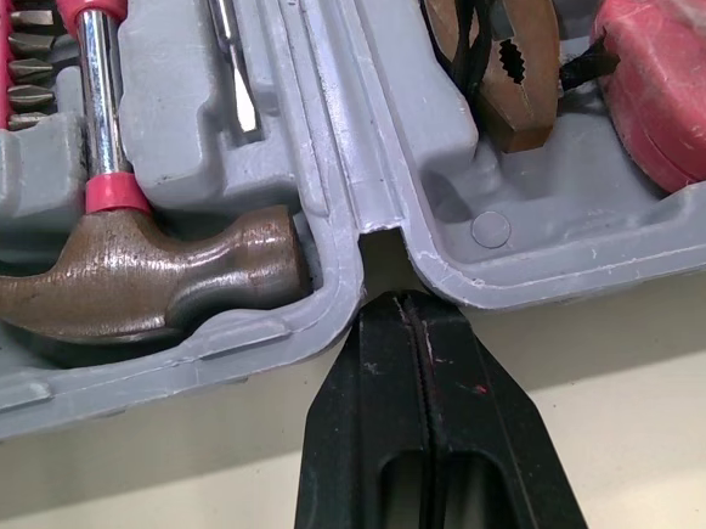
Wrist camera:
Input: Is pixel (x=163, y=32) more remote from the camera than pixel (x=354, y=360)? True or false?
Output: True
Input: Which is further off, pixel (x=340, y=136) or pixel (x=50, y=33)? Answer in a sentence.
Output: Pixel (x=50, y=33) lies farther out.
Input: How far into the scene is pixel (x=411, y=82), counting from the camera? Answer in a sentence.
Output: It's 9.9 centimetres away.
Input: depth from camera for pixel (x=277, y=32)
Tell me briefly.
Output: Roughly 10.1 centimetres from the viewpoint.
Input: Please give distance of pixel (x=495, y=265) from pixel (x=354, y=360). Tell me briefly.
Output: Around 3.1 centimetres, point to point.
